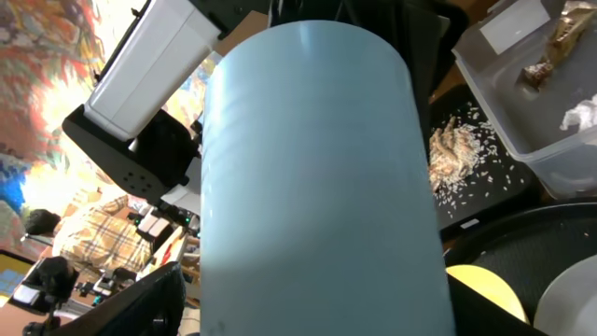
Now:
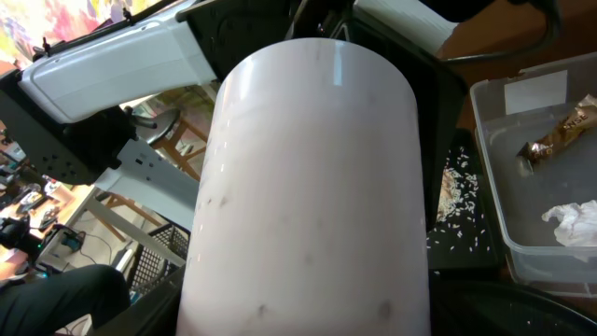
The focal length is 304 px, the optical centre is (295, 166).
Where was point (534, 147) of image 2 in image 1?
[531, 70]
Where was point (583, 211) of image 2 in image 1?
[595, 103]
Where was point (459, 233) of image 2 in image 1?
[489, 179]
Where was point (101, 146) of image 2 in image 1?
moved
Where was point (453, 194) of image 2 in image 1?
[473, 146]
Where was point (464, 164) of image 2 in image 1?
[475, 116]
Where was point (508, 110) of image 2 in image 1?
[498, 50]
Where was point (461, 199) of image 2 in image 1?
[482, 147]
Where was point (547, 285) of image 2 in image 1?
[591, 190]
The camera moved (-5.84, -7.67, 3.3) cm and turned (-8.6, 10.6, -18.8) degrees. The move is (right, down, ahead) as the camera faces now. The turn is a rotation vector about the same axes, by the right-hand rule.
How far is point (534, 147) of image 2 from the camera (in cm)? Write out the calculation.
Same point in image 1: (531, 70)
Lens distortion: small
Corrected for the turn = (531, 70) rotated by (8.6, -10.6, 18.8) degrees = (482, 101)
Disparity in x = 482 - 534 = -52 px
Pixels from centre = 482 - 295 = 187 px
Depth = (focal length * move right - pixels from centre * move ahead) / disparity = (304 * (-5.84) - 187 * 3.3) / (-52) = (-1775.36 - 617.1) / (-52) = -2392.46 / (-52) = 46.0 cm
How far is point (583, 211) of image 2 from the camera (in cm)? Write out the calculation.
Same point in image 1: (595, 103)
Lens distortion: small
Corrected for the turn = (595, 103) rotated by (8.6, -10.6, 18.8) degrees = (515, 148)
Disparity in x = 515 - 583 = -68 px
Pixels from centre = 515 - 295 = 220 px
Depth = (focal length * move right - pixels from centre * move ahead) / disparity = (304 * (-5.84) - 220 * 3.3) / (-68) = (-1775.36 - 726) / (-68) = -2501.36 / (-68) = 36.8 cm
